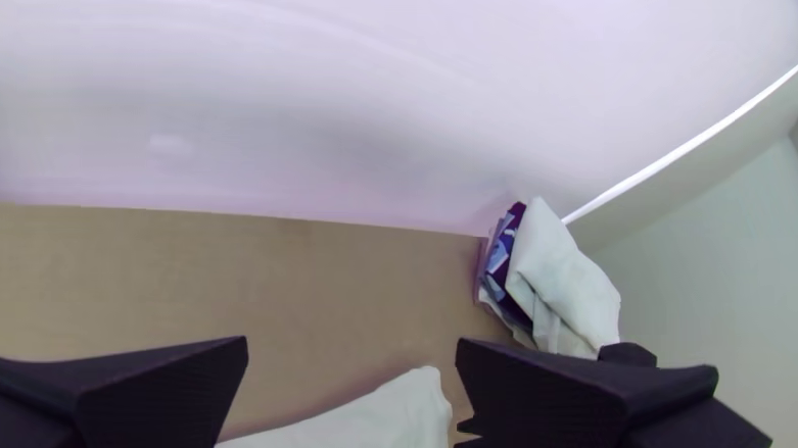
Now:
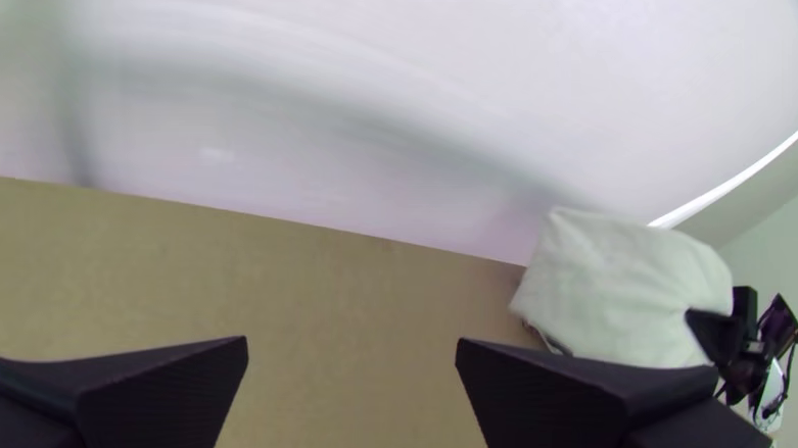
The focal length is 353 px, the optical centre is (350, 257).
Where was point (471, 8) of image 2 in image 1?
out of view
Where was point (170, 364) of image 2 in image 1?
on the gripper
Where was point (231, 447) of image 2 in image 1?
out of view
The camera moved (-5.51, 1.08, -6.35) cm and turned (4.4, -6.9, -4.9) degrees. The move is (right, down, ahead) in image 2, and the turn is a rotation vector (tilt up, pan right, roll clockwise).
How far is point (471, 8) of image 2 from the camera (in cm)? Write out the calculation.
Match in image 1: out of view, so can't triangulate
Depth ≈ 32.9 cm
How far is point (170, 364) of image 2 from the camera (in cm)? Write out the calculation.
Match in image 1: it moves with the camera, so can't triangulate
Depth ≈ 6.4 cm
